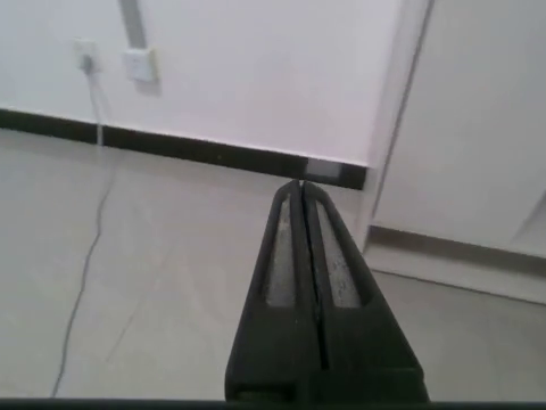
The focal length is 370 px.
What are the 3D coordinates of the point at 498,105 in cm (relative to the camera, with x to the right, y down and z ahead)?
(24.2, -10.7, 39.9)

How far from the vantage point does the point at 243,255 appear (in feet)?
2.104

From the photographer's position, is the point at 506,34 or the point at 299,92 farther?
the point at 299,92

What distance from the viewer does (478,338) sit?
54.9cm

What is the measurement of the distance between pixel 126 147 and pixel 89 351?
0.445 metres

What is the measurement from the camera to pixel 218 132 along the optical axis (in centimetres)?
74.8

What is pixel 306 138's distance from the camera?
0.714 meters

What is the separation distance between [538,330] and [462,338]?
123mm

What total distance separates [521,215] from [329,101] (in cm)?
34.7

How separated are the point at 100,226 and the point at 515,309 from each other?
0.726 m

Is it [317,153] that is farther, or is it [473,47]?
[317,153]

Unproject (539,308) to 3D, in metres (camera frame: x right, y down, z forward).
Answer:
(0.423, 0.164, 0.585)

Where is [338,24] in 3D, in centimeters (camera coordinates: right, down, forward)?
(10.0, -27.9, 57.6)

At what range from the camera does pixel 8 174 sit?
0.780 metres

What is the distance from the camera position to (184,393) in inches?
19.71

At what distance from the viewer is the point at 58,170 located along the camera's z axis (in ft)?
2.578

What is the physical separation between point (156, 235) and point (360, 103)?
431 millimetres

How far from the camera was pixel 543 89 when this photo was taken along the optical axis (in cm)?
38.0

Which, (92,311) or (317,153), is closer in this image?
(92,311)

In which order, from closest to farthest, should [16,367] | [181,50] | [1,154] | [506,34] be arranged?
1. [506,34]
2. [16,367]
3. [181,50]
4. [1,154]

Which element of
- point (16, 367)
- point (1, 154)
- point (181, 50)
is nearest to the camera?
point (16, 367)

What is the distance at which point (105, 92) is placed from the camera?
29.47 inches

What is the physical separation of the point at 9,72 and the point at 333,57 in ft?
2.208
